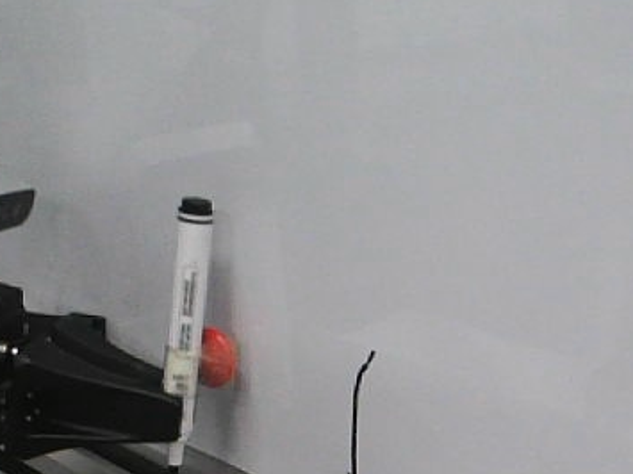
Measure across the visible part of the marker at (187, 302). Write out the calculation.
True span ≈ 12.7 cm
Edge pixels: (173, 471), (197, 197)
Span in pixels = √((197 − 173)² + (471 − 197)²) = 275 px
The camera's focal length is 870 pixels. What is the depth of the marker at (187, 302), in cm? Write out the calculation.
Depth = focal length × true span / span in pixels = 870 × 12.7 / 275 = 40.2 cm
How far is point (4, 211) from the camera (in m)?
0.407
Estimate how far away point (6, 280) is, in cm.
53.2
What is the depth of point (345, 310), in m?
0.363
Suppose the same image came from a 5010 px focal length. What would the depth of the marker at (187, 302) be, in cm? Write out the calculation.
Depth = focal length × true span / span in pixels = 5010 × 12.7 / 275 = 231.4 cm
